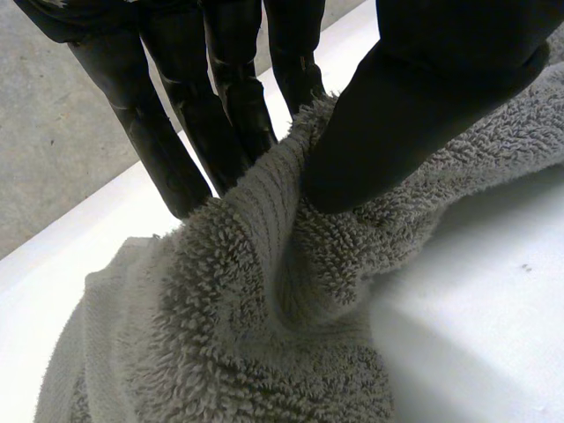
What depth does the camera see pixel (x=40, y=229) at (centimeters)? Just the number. 56.1
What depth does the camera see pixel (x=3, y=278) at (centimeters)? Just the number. 46.5
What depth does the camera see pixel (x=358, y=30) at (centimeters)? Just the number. 60.7
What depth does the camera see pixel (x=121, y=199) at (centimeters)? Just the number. 50.3
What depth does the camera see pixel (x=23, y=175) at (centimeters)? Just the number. 53.3
